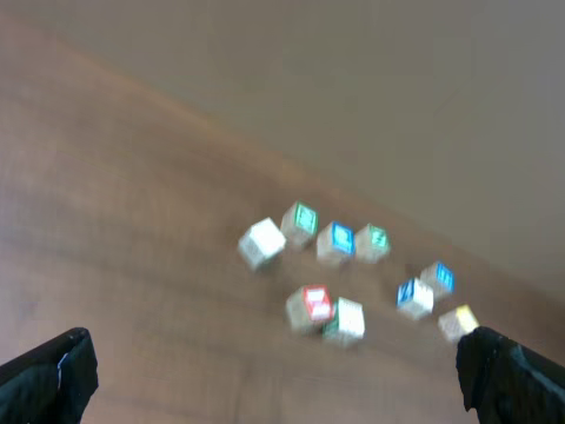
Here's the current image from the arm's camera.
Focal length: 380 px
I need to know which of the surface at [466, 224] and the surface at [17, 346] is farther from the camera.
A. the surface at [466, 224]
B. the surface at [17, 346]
A.
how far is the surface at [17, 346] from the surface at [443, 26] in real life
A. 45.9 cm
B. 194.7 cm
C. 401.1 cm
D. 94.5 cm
A.
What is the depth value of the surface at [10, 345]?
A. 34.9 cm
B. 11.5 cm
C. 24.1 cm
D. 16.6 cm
C.
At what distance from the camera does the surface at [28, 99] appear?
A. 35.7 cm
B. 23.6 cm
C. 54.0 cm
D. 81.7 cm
A.
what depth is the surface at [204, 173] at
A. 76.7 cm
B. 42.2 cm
B.
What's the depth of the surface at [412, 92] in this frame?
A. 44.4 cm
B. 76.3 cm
A.
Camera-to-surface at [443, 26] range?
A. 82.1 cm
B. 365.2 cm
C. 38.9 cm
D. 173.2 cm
C.
